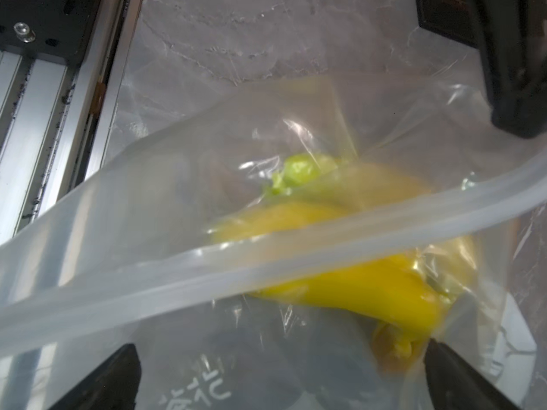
estimated 3D distance, point (226, 367) to point (78, 8) (centimetres) = 29.1
estimated 3D distance, point (193, 78) to point (85, 99) (centimetres) = 8.7
estimated 3D distance, point (545, 223) to point (232, 406) (centimetres) = 41.7
point (85, 99) camera range (centimetres) = 23.4
point (232, 406) observed depth (centimetres) = 21.3
depth to point (545, 223) (centimetres) = 35.6
point (226, 367) z distance from camera (centimetres) = 21.7
point (193, 78) distance to camera (centimetres) = 26.2
